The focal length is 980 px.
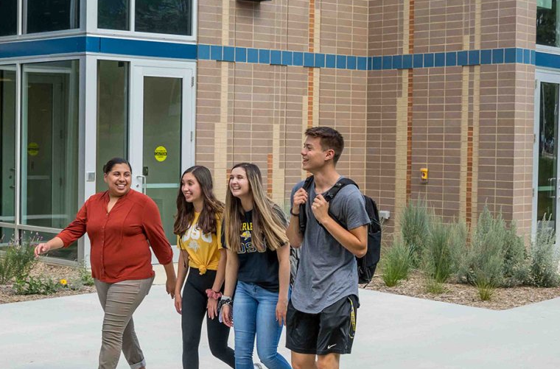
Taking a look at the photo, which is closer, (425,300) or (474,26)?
(425,300)

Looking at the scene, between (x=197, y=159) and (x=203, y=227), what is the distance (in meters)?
7.60

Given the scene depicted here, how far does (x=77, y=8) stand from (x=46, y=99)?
1.41 metres

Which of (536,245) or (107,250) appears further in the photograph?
(536,245)

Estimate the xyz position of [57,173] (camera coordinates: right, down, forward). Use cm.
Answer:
(-309, -15, 1354)

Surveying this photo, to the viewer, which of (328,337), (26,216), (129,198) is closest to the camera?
(328,337)

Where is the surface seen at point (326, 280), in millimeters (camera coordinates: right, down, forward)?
(264, 552, 5608)

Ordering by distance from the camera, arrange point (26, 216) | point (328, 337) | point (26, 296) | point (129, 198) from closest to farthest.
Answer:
point (328, 337), point (129, 198), point (26, 296), point (26, 216)

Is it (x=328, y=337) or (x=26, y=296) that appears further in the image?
(x=26, y=296)

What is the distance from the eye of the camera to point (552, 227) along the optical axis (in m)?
14.7

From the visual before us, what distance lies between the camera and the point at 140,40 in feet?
43.5

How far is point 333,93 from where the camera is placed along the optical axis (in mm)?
15601

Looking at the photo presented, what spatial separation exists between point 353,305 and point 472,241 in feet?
23.1

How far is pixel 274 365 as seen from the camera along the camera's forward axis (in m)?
6.17

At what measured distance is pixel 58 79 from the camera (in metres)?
13.4

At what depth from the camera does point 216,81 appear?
14150 millimetres

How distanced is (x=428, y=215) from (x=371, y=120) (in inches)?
103

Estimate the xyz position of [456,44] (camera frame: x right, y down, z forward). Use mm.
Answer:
(2639, -2094, 14686)

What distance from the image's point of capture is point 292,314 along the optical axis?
5.78 metres

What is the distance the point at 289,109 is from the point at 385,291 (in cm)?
426

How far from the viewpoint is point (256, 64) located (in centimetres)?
1463

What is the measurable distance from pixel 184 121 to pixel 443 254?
163 inches

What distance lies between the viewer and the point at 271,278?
612 cm
